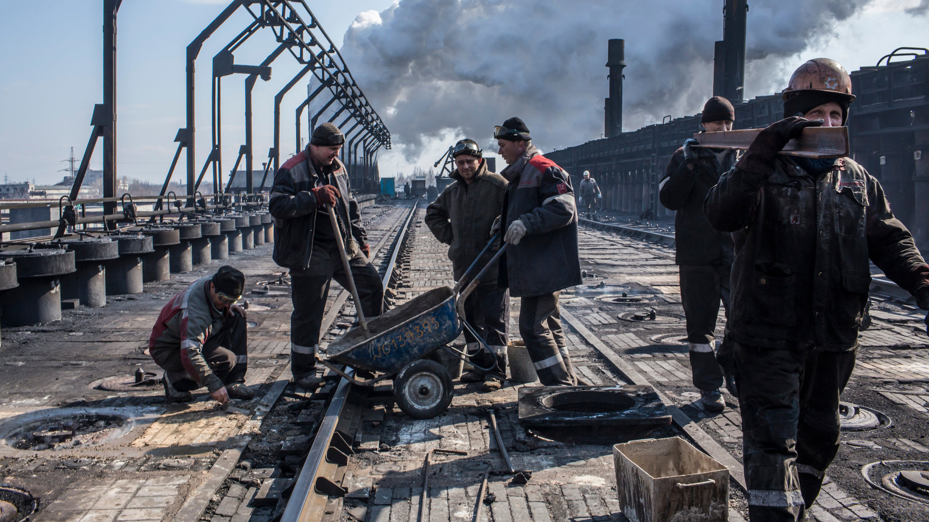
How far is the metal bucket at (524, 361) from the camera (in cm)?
575.0
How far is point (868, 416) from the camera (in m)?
4.621
